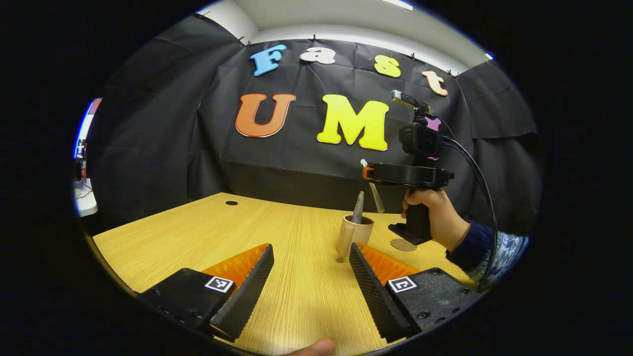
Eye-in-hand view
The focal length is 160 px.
Determine whether the wooden desktop at (198, 232) is positioned at a distance of less than 22 centimeters from the camera.
[A] Yes [B] No
Answer:
B
Could you figure out which of the brown coaster at (401, 244) and the tan cup at (356, 233) is farther away?
[A] the brown coaster [B] the tan cup
Answer:
A
Tell which is farther away: the surface at (368, 157) or the toothpaste tube at (358, 207).
[A] the surface at (368, 157) [B] the toothpaste tube at (358, 207)
Answer:
A
What depth does the camera see the surface at (346, 82) at?
[A] 154.0 centimeters [B] 102.1 centimeters [C] 232.3 centimeters [D] 67.7 centimeters
Answer:
D
Please verify whether the lens is less than 59 centimeters from the surface at (288, 249).
[A] No [B] Yes
Answer:
B
Camera distance of the surface at (193, 214)?
[A] 36.6 centimeters [B] 25.3 centimeters
Answer:
A
Tell me the distance between the camera and the surface at (314, 273).
[A] 39.9 centimeters [B] 66.2 centimeters [C] 24.1 centimeters
Answer:
C
What distance is the surface at (207, 81) from the camera at?
[A] 58.5 centimeters [B] 28.6 centimeters [C] 119.7 centimeters
Answer:
A
